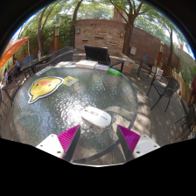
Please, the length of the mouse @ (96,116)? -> approximately 9.8 centimetres
